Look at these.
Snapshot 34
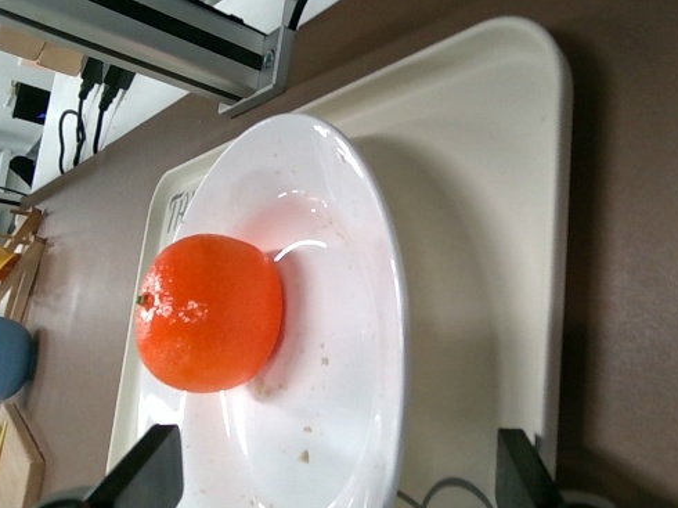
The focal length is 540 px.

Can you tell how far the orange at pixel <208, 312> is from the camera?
23.4 centimetres.

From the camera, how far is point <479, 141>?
18.5 centimetres.

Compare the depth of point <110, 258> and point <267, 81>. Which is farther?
Point <110, 258>.

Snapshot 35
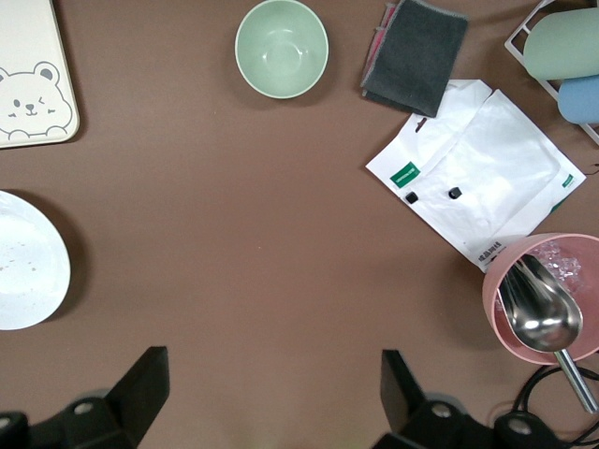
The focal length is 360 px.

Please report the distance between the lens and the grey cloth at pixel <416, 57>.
50.4 centimetres.

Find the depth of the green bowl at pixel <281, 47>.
50.4 centimetres.

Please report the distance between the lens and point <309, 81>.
48.9 centimetres.

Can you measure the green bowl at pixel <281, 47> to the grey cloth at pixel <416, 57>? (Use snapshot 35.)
18.9 centimetres.

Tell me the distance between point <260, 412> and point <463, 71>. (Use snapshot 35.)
65.2 centimetres.

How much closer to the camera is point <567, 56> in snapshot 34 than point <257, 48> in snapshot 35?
33.1 centimetres.

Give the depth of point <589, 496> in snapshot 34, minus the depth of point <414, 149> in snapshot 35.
-40.1 centimetres.

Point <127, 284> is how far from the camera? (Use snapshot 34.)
50.3 centimetres.

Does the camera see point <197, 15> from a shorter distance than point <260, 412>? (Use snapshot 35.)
Yes.

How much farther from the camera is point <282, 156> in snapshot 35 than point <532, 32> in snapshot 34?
38.3 centimetres.

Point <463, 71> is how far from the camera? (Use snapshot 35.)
52.7 centimetres.

